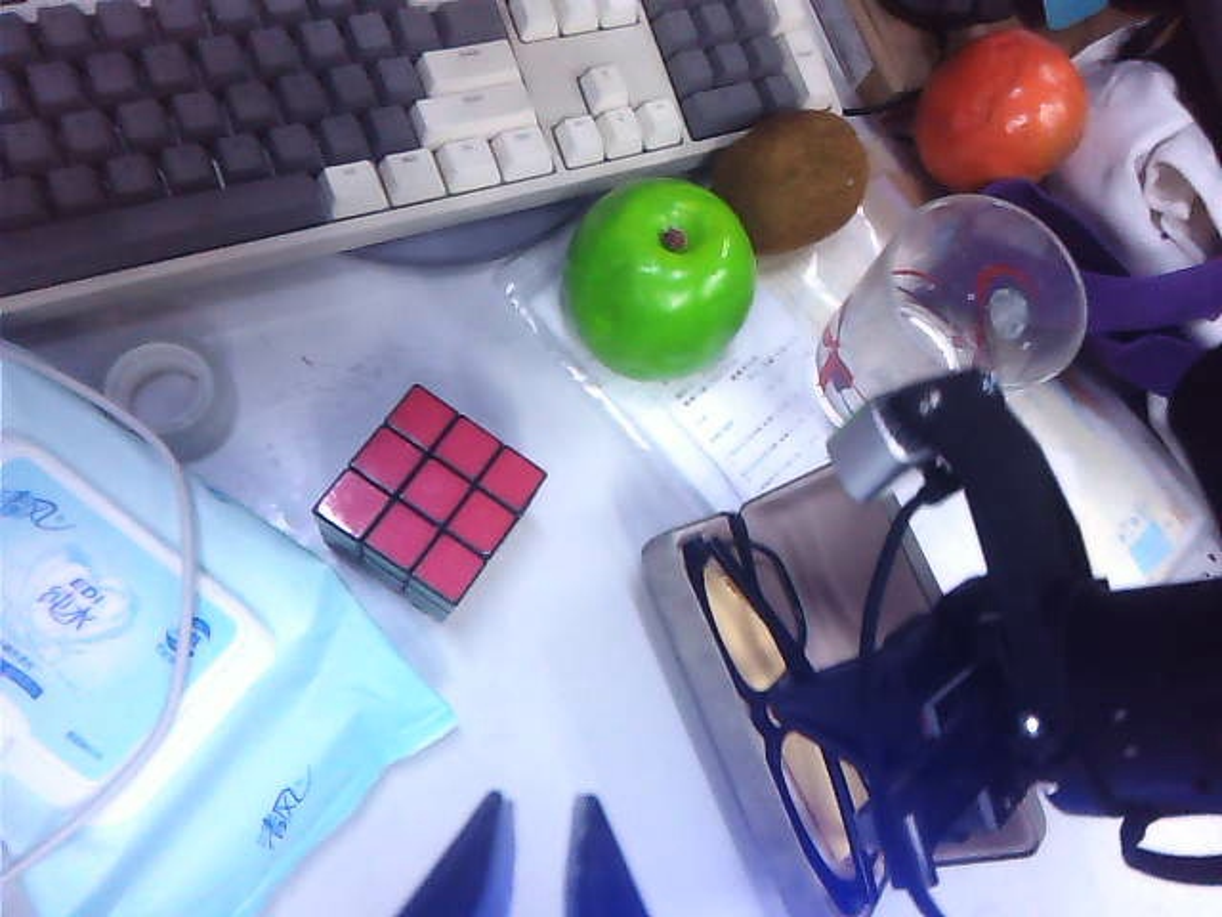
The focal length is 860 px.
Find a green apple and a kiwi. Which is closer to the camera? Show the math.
Green apple: at (659, 272), depth ≈ 32.9 cm
Kiwi: at (791, 176), depth ≈ 37.1 cm
Comparison: 32.9 < 37.1
Closer to the camera: green apple
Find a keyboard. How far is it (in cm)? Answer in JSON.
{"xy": [188, 142], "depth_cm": 32.4}
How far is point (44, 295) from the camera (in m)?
0.305
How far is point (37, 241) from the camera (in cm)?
30.3
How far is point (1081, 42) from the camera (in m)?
0.480
